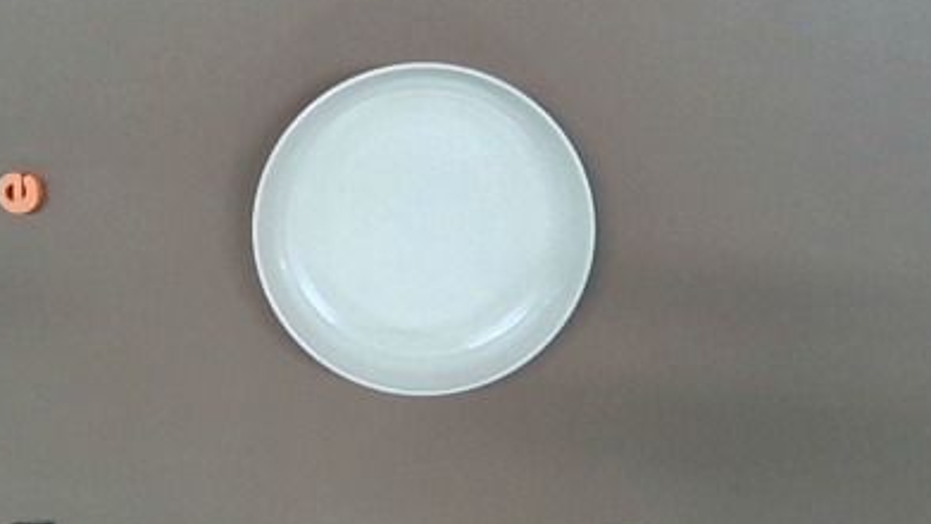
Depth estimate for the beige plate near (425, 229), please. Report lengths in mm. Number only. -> 554
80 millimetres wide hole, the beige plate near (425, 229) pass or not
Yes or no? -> no
